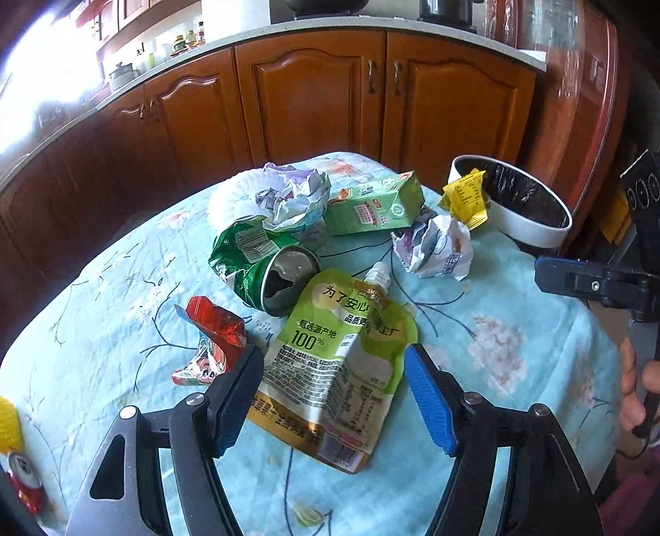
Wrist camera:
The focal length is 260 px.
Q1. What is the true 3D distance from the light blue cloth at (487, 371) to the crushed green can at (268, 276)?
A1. 6.8 in

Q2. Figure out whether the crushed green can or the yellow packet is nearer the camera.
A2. the crushed green can

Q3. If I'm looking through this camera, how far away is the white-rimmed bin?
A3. 8.8 in

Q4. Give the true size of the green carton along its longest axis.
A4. 3.7 in

